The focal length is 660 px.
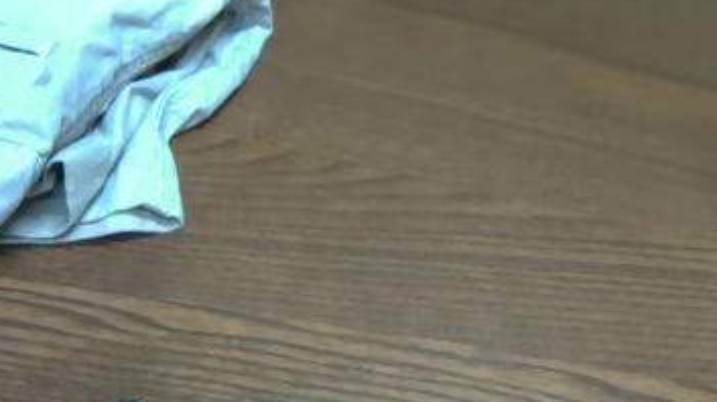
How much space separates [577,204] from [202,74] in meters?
0.233

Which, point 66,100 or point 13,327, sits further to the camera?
point 66,100

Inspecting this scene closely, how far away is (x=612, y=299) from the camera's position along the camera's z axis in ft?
1.091

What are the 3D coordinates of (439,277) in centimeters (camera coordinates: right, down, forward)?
(4.0, 3.7, 32.2)

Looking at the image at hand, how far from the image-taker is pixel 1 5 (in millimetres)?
361

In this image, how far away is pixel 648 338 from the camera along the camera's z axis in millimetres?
316

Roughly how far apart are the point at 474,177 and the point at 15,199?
9.19 inches

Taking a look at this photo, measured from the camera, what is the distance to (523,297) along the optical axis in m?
0.321

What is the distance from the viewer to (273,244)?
1.042 ft

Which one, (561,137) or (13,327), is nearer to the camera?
(13,327)

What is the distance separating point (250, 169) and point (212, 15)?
0.096 meters

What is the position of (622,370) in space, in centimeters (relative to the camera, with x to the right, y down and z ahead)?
(12.5, 8.1, 29.6)

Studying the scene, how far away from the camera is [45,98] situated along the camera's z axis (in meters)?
0.291

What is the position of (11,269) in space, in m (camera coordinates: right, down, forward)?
(-0.131, 0.026, 0.280)

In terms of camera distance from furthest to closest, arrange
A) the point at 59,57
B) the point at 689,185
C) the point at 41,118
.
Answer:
the point at 689,185 → the point at 59,57 → the point at 41,118

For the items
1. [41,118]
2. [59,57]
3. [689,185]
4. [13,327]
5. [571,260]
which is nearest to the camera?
[13,327]

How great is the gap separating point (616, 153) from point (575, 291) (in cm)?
16.4

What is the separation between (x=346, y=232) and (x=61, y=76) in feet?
0.458

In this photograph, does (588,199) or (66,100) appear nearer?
(66,100)

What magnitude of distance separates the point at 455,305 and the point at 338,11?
306 millimetres

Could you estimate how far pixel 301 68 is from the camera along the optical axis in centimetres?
45.1

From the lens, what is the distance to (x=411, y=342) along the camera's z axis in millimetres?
287

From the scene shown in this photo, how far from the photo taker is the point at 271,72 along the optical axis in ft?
1.435
